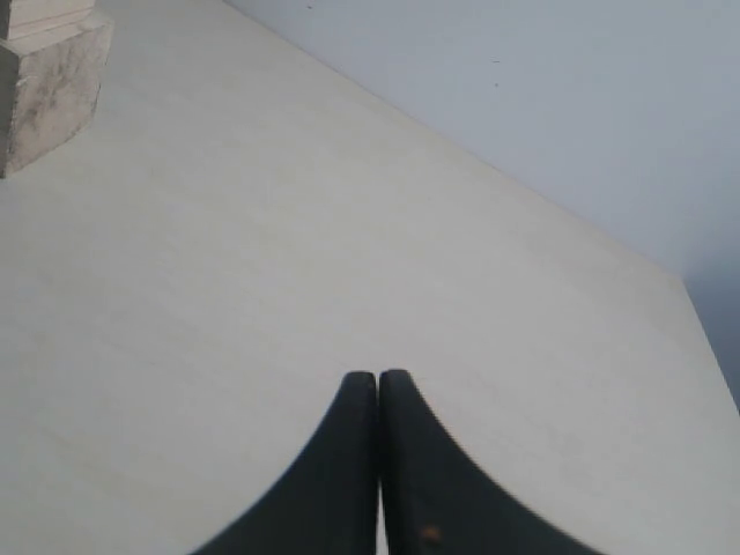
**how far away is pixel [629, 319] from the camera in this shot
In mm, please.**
569 millimetres.

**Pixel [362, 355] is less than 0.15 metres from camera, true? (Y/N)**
N.

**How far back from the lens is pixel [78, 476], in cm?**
23.4 centimetres.

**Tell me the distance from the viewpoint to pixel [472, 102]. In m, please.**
0.612 metres.

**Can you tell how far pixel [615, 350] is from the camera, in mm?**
514 millimetres.

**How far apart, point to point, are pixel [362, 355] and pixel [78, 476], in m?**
0.169 metres.

